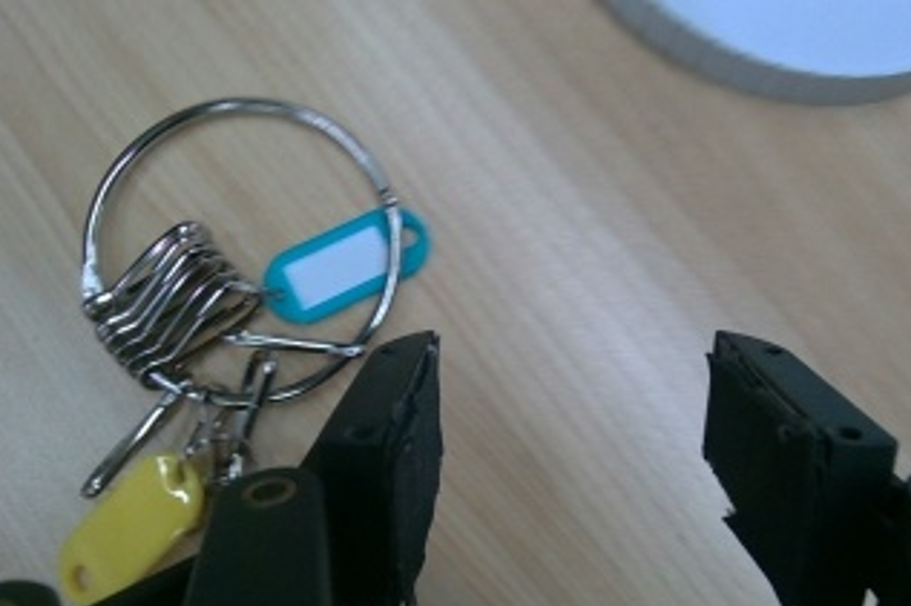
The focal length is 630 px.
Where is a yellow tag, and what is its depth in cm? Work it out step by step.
Pixel: (148, 509)
Endpoints: (101, 503), (156, 558)
Size in the image = √((156 − 101)² + (558 − 503)²) = 78 px
Physical size ≈ 2.0 cm
Distance from the camera = focal length × physical size ÷ size in the image = 630 × 2.0 ÷ 78 = 16.2 cm
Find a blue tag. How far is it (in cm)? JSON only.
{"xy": [326, 274], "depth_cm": 17.4}
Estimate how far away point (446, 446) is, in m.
0.173
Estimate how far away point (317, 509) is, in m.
0.066
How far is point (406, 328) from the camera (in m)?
0.177
